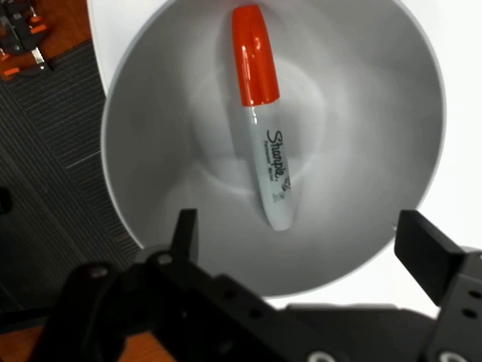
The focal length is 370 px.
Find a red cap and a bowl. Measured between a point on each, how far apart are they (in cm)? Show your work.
Red cap: pixel (251, 44), depth: about 20.5 cm
Bowl: pixel (361, 86), depth: about 22.7 cm
Gap in the image plane: about 7.1 cm
Depth gap = 22.7 - 20.5 = 2.2 cm
Straight-line distance = sqrt(gap in the image plane^2 + depth gap^2) = sqrt(7.1^2 + 2.2^2) = 7.4 cm
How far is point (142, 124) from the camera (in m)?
0.19
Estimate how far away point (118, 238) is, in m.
1.08
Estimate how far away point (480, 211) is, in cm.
30.0
